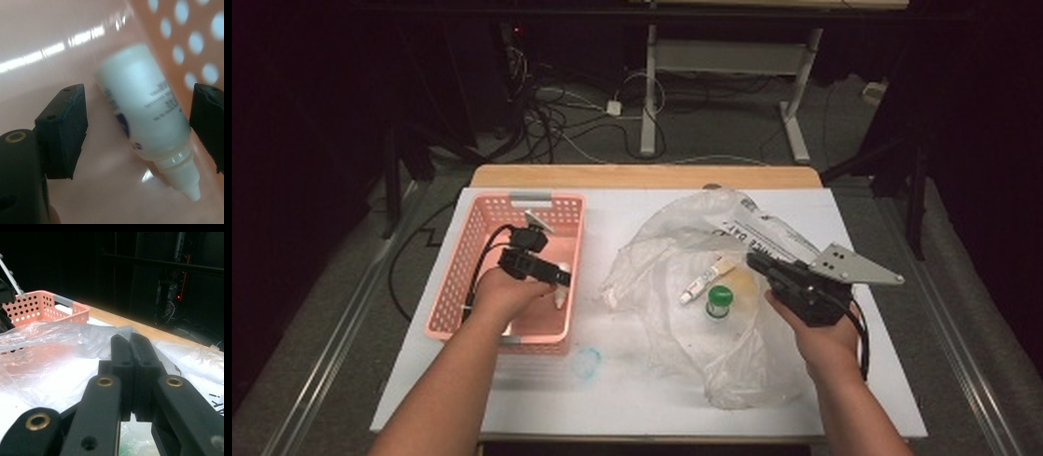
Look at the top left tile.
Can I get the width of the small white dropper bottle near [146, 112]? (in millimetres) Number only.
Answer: 29
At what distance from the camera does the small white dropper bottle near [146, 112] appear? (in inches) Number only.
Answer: 4
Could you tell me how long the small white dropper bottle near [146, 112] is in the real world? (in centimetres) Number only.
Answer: 8
